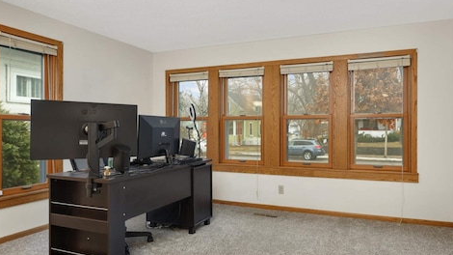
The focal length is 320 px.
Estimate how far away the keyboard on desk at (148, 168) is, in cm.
323.2
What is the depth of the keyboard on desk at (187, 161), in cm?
385.0
